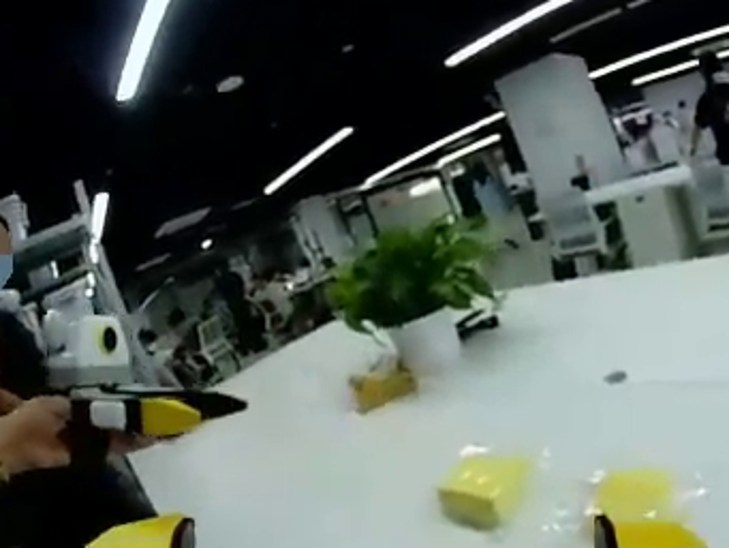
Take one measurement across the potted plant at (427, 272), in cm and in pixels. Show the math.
True size ≈ 29.0 cm
Opposite edges: (385, 331), (461, 225)
Apparent size = √((461 - 385)² + (331 - 225)²) = 130 px
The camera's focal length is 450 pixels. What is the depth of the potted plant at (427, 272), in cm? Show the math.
Distance from the camera = focal length × true size / apparent size = 450 × 29.0 / 130 = 100.4 cm
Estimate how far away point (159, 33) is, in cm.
186.2
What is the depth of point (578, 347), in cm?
80.4
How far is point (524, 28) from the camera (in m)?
4.39
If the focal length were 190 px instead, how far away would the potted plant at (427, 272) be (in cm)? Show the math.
Distance from the camera = focal length × true size / apparent size = 190 × 29.0 / 130 = 42.4 cm
